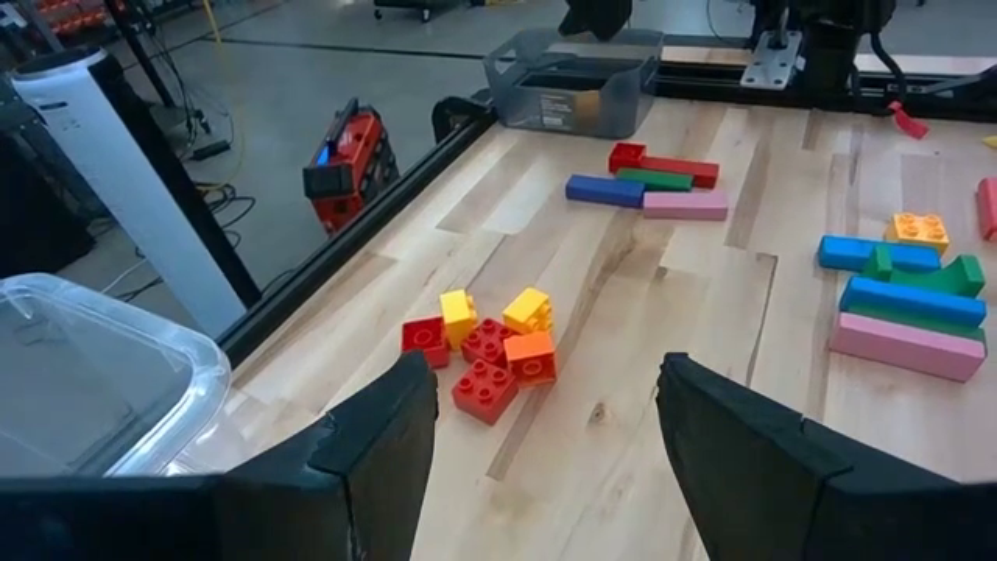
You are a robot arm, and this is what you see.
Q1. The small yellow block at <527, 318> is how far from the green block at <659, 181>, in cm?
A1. 22.8

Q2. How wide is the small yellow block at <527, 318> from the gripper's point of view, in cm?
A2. 3.4

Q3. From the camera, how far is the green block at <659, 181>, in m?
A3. 0.492

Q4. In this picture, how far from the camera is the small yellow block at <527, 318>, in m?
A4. 0.358

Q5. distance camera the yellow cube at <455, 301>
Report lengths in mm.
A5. 381

